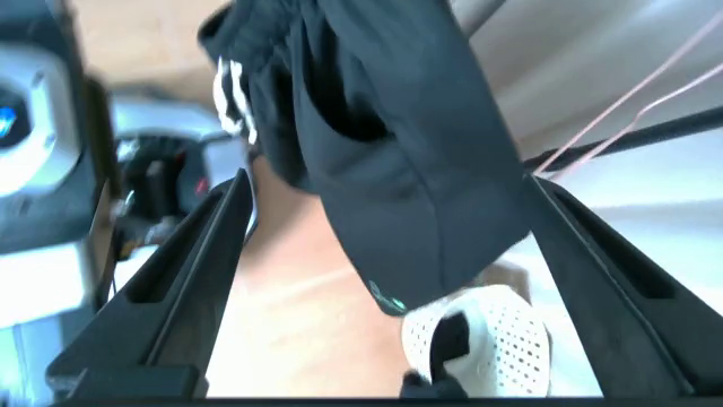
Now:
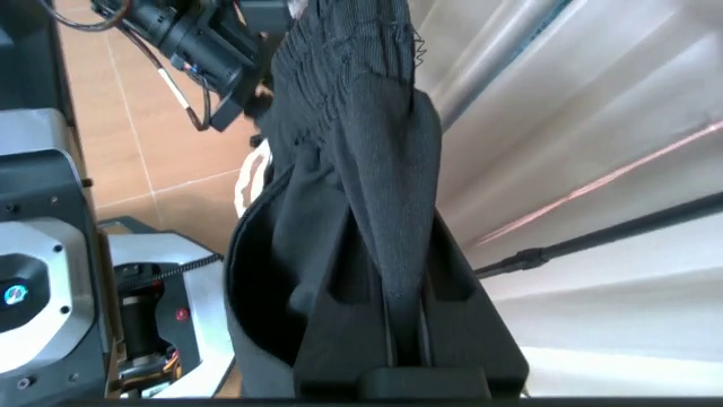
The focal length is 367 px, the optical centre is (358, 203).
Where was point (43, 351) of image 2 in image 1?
[35, 175]
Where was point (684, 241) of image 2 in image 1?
out of view
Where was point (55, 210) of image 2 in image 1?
[35, 34]
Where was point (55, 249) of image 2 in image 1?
[37, 75]
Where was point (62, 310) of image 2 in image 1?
[48, 137]
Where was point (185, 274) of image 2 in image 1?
[209, 150]
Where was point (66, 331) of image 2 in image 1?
[54, 159]
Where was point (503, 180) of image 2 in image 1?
[551, 76]
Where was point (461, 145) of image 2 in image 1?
[511, 33]
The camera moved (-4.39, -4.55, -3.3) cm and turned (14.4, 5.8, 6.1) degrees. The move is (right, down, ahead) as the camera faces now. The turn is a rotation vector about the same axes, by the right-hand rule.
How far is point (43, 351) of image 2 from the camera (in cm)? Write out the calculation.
Same point in image 1: (35, 175)
Lens distortion: small
Corrected for the turn = (35, 175) rotated by (-14.4, -5.8, -6.1) degrees = (-44, 312)
Shift in x = -44 − 43 = -87 px
Pixels from centre = -44 − 358 = -402 px
Depth = (focal length × move right − pixels from centre × move ahead) / shift = (367 × (-4.39) − (-402) × (-3.3)) / (-87) = (-1611.13 − 1326.6) / (-87) = -2937.73 / (-87) = 33.8 cm
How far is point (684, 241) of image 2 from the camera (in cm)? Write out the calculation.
Same point in image 1: out of view, so can't triangulate
Estimated depth ≈ 57.0 cm
